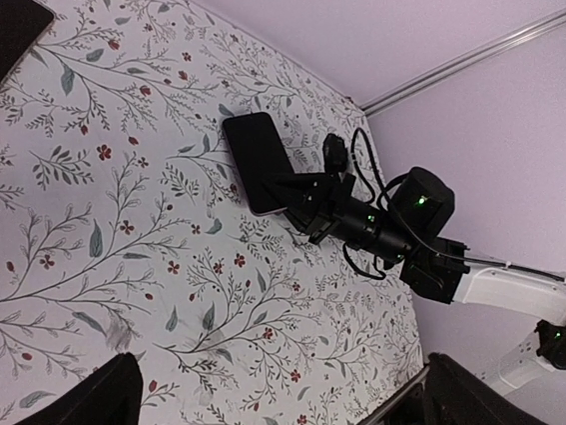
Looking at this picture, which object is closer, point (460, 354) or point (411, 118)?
point (460, 354)

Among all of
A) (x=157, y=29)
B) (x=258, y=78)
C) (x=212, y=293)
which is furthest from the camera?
(x=258, y=78)

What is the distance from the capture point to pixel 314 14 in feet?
1.95

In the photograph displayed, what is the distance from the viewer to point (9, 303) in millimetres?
198

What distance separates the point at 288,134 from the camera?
57.2cm

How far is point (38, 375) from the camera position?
196 millimetres

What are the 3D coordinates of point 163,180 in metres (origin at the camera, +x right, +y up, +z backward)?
(-0.129, 0.034, -0.352)

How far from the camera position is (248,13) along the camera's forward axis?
1.849 feet

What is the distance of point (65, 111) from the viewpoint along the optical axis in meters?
0.28

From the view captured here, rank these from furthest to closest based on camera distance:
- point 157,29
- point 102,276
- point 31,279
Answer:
point 157,29 → point 102,276 → point 31,279

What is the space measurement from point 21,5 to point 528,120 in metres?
0.98

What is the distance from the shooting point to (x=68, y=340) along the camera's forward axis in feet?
0.74

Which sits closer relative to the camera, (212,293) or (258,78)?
(212,293)

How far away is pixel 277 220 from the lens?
0.48 m

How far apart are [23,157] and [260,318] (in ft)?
1.01

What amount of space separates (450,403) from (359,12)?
70.3 cm

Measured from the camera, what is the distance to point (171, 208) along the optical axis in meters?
0.35

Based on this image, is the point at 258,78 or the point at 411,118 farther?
the point at 411,118

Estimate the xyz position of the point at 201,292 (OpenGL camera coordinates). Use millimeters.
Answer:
(-86, -84, -345)

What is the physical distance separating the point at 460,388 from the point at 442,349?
32.31 inches

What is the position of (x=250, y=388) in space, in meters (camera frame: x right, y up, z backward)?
(-0.037, -0.198, -0.348)

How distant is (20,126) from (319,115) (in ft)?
1.85

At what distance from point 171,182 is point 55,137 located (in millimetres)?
135
